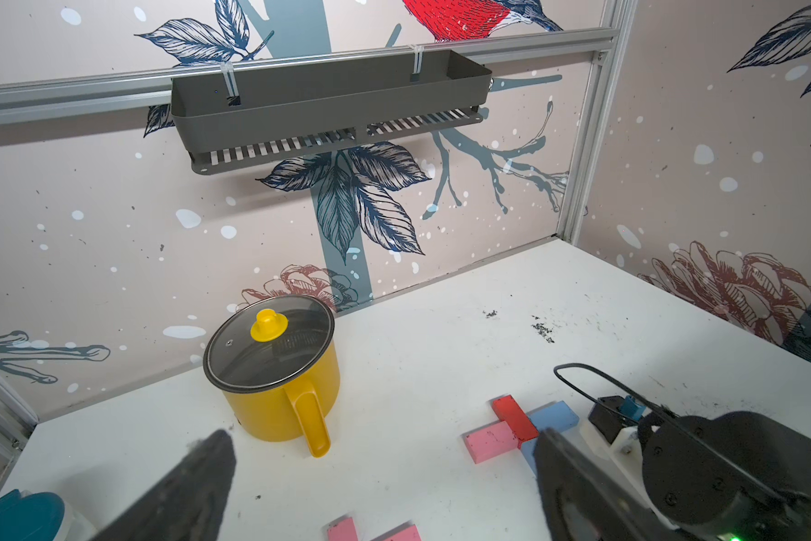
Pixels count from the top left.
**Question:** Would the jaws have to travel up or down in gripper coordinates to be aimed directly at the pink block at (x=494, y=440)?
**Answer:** down

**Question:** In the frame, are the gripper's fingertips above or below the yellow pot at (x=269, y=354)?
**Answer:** below

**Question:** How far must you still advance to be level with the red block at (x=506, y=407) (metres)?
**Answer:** 0.234 m

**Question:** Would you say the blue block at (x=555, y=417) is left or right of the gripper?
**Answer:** right

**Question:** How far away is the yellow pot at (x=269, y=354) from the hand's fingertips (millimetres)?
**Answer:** 327 mm

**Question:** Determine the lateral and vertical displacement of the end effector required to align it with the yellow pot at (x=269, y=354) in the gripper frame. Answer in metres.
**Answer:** 0.140 m to the left and 0.177 m down

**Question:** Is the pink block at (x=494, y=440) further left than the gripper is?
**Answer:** no

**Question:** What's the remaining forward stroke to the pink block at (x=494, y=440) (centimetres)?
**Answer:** 19.3 cm

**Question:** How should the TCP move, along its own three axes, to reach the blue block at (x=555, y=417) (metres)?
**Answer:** 0.230 m to the right, 0.261 m down and 0.217 m forward

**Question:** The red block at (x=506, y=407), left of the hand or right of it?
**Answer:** right

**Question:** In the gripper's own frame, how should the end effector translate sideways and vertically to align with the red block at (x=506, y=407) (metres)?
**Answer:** 0.173 m to the right and 0.264 m down

